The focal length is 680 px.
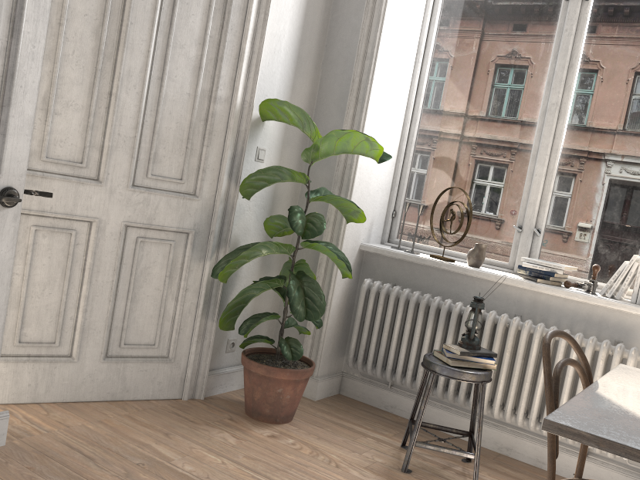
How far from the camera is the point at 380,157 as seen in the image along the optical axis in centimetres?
336

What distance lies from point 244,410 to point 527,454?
4.94 ft

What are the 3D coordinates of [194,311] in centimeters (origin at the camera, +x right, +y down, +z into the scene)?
(-65, 37, 357)

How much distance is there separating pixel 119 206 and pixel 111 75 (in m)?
0.61

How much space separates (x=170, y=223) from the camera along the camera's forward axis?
3.41 metres

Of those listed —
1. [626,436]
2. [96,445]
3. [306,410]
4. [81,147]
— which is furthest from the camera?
[306,410]

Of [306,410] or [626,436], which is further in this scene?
[306,410]

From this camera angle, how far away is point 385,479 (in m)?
3.06

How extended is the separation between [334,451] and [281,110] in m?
1.73

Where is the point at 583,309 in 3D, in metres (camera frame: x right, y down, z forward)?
(1.34, 0.35, 3.48)

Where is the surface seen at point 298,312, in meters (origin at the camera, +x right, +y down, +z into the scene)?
(-0.11, 0.35, 3.33)

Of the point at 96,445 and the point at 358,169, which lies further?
the point at 358,169

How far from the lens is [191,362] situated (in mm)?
3588

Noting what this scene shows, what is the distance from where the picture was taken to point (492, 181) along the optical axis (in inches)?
157

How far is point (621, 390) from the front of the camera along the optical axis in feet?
6.99

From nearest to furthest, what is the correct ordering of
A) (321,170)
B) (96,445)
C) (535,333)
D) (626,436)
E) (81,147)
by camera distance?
(626,436), (96,445), (81,147), (535,333), (321,170)

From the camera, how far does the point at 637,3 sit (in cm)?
361

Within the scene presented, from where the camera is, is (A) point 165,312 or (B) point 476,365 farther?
(A) point 165,312

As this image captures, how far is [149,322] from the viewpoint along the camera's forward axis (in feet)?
11.4

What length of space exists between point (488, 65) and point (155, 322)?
2.39 metres

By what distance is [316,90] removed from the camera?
4.06 metres

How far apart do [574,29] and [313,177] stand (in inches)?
65.1

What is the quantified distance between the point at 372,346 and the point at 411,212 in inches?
35.3
